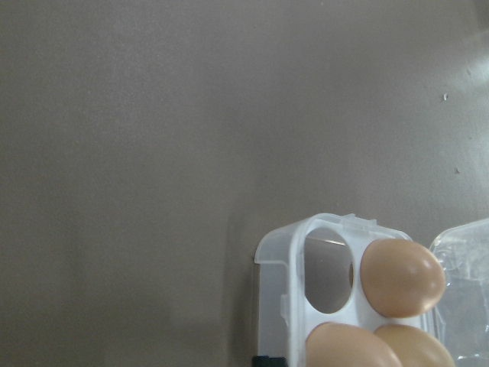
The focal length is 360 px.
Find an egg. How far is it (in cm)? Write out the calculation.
Location: (401, 274)
Edge pixels: (361, 278), (445, 278)
Size in pixels = 445 - 361 = 84 px
True size ≈ 4.2 cm
Depth = focal length * true size / size in pixels = 360 * 4.2 / 84 = 18.0 cm
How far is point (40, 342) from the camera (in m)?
0.128
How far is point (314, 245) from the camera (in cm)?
22.1
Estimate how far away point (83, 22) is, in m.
0.165
